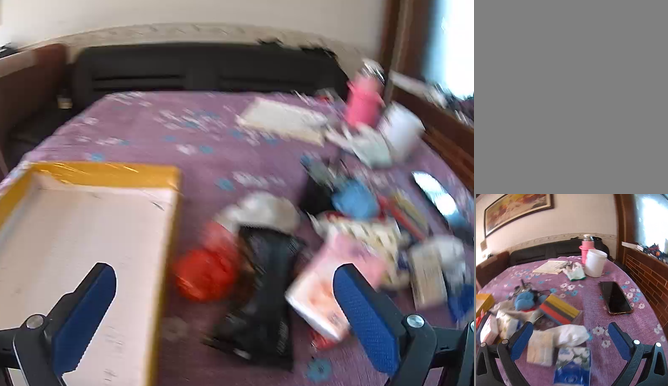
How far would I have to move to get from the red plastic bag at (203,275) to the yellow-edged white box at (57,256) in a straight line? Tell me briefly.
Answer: The distance is about 162 mm.
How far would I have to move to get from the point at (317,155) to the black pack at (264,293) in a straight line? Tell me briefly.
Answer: The distance is about 340 mm.
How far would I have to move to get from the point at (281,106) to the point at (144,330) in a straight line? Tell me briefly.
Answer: The distance is about 615 mm.
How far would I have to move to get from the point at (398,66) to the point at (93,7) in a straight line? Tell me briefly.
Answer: The distance is about 2039 mm.
